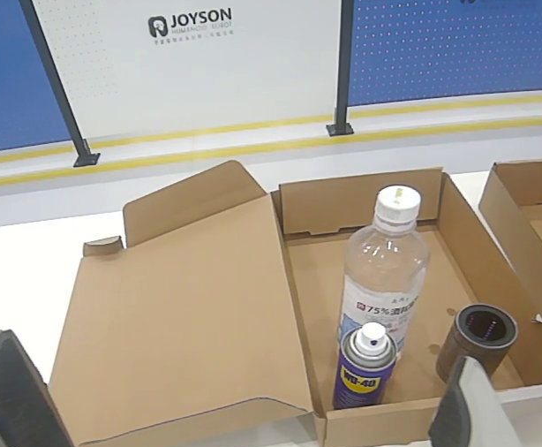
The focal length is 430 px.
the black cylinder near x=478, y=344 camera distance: 34.8 centimetres
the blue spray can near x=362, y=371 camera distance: 31.1 centimetres
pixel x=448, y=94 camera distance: 268.3 centimetres
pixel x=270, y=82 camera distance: 253.8 centimetres
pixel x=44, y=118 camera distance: 247.6 centimetres
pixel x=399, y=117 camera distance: 270.2 centimetres
